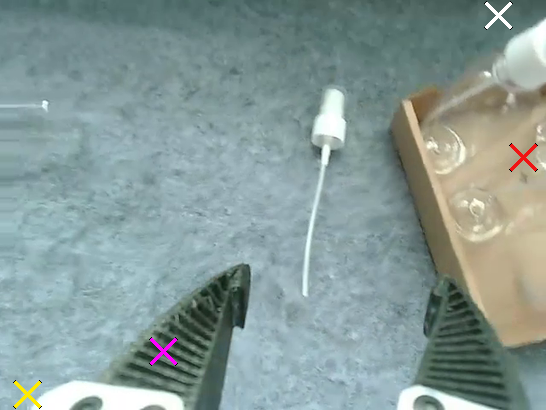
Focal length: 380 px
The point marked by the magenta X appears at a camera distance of 9.0cm.
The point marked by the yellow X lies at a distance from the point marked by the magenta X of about 23.0cm.
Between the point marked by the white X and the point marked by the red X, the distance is 11.9cm.
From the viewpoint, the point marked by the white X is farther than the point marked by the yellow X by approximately 5.5cm.
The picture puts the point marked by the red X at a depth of 27.7cm.
